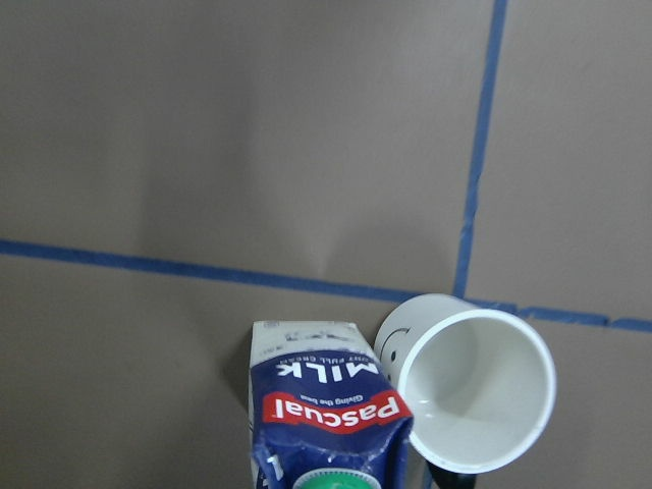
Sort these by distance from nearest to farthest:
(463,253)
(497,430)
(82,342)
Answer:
(497,430), (82,342), (463,253)

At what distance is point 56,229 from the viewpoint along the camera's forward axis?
0.346m

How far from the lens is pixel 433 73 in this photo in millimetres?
386

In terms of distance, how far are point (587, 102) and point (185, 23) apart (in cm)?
33.6

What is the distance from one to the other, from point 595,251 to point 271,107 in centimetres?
30.1

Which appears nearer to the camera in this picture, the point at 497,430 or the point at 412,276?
the point at 497,430

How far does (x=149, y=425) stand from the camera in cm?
35.9

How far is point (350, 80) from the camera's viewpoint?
1.234ft

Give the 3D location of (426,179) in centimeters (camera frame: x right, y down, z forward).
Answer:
(8.2, -5.5, 38.7)

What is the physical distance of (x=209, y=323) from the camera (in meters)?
0.364

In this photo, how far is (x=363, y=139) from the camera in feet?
1.243

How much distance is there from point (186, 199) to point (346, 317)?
155mm

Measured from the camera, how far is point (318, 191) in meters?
0.375

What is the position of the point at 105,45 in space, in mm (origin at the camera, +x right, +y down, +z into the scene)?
(-162, -148, 347)

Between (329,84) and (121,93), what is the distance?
156 mm

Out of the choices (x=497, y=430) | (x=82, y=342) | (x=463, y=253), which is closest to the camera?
(x=497, y=430)

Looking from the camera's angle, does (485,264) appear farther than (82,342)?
Yes

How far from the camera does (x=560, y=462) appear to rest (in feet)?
1.343

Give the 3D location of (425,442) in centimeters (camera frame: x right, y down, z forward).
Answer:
(6.4, 12.6, 30.5)

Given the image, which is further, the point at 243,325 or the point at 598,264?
the point at 598,264

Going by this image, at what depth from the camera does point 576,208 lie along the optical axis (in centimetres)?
40.7

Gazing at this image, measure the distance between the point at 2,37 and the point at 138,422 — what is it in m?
0.298

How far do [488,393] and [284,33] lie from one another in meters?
0.312
